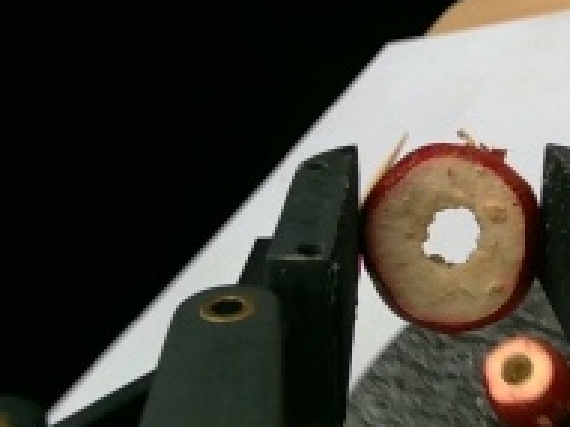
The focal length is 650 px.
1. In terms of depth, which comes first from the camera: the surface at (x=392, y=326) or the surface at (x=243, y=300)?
The surface at (x=243, y=300).
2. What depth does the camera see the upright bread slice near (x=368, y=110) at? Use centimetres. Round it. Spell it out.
Upright bread slice not visible.
